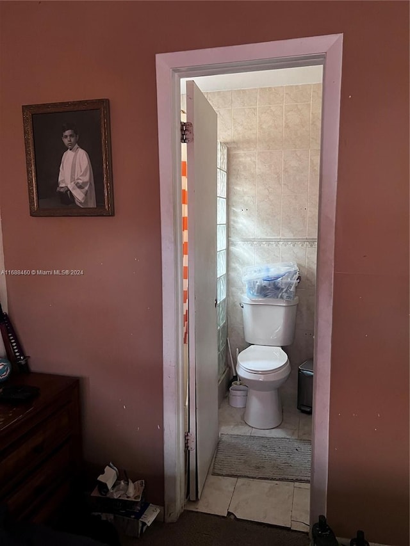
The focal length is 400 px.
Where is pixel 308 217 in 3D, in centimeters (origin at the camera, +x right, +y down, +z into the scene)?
(78, -42, 305)

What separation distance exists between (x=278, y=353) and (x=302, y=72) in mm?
1974

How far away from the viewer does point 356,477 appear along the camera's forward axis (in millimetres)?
1758

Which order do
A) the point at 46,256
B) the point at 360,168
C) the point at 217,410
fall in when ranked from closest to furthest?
the point at 360,168 < the point at 46,256 < the point at 217,410

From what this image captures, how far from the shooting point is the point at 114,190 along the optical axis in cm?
185

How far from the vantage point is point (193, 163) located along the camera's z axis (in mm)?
1911

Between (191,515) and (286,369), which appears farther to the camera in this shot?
(286,369)

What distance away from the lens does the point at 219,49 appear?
164 cm

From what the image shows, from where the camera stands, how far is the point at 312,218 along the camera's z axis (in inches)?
120

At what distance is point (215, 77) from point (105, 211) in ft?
5.16

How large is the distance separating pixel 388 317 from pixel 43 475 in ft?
5.29

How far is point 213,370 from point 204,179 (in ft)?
3.70

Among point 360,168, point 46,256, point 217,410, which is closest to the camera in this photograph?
point 360,168

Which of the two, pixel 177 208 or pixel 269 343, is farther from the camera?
pixel 269 343

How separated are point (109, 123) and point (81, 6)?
0.51m

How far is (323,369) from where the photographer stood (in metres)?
1.73

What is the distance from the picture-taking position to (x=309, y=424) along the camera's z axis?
2934 millimetres

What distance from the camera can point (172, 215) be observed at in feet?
5.87

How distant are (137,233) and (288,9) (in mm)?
1096

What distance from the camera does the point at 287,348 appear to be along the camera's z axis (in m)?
3.23

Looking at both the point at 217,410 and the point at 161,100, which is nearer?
the point at 161,100

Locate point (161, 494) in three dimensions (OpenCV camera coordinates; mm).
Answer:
(-215, 1103, 2006)

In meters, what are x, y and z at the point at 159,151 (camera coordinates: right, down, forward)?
(-0.20, -0.53, 1.76)
